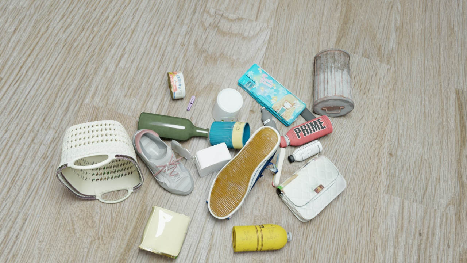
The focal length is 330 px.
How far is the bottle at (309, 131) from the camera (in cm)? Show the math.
Edge pixels: (279, 145), (332, 123)
Actual size ≈ 18.2 cm
Size in the image = √((332 - 279)² + (145 - 123)²) = 57 px
Distance from the camera = focal length · actual size / size in the image = 330 · 18.2 / 57 = 105.4 cm
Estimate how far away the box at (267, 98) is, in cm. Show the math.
Edge pixels: (245, 73), (297, 116)
Actual size ≈ 22.7 cm
Size in the image = √((297 - 245)² + (116 - 73)²) = 67 px
Distance from the camera = focal length · actual size / size in the image = 330 · 22.7 / 67 = 111.8 cm
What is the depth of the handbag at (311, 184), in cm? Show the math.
Edge pixels: (288, 207), (336, 168)
Actual size ≈ 19.2 cm
Size in the image = √((336 - 288)² + (207 - 168)²) = 62 px
Distance from the camera = focal length · actual size / size in the image = 330 · 19.2 / 62 = 102.2 cm
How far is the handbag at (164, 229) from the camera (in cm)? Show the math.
Edge pixels: (170, 210), (157, 253)
Actual size ≈ 12.2 cm
Size in the image = √((170 - 157)² + (253 - 210)²) = 45 px
Distance from the camera = focal length · actual size / size in the image = 330 · 12.2 / 45 = 89.5 cm
